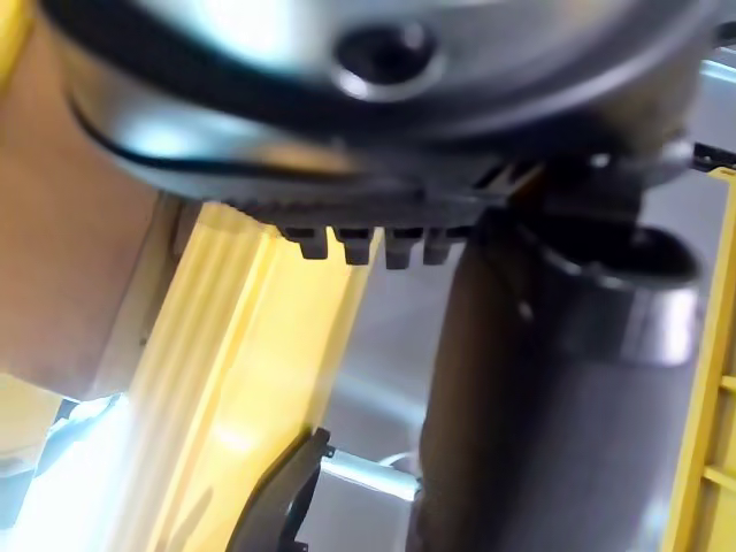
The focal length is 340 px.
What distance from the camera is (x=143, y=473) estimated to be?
8.18 inches

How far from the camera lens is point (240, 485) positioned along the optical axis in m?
0.289

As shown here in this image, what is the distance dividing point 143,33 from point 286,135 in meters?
0.018

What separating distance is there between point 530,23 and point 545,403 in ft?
0.154

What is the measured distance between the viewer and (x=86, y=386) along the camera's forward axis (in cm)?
43.6

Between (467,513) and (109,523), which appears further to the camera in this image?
(109,523)

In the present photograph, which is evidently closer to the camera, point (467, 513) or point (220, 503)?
point (467, 513)

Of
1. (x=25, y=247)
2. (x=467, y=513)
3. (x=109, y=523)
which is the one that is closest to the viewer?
(x=467, y=513)

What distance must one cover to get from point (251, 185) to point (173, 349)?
0.195m

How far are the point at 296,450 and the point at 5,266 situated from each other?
1.498 ft

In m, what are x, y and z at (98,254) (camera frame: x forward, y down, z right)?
(0.436, -0.054, -0.365)

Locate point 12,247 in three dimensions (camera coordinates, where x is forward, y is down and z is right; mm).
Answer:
(443, -65, -492)

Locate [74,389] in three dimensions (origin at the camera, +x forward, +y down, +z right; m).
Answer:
(0.434, 0.117, -0.395)

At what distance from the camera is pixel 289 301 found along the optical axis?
28.6 cm

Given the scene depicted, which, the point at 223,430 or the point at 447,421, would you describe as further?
the point at 223,430

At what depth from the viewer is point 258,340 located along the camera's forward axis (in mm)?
245

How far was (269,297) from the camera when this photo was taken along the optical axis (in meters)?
0.240

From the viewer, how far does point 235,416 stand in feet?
0.804

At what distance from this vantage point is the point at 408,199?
0.197ft

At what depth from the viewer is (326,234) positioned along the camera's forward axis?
11.9cm

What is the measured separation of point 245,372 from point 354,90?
0.232m

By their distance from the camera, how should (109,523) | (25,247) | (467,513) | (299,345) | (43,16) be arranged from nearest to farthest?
1. (43,16)
2. (467,513)
3. (109,523)
4. (299,345)
5. (25,247)

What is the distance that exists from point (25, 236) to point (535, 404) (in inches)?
25.06
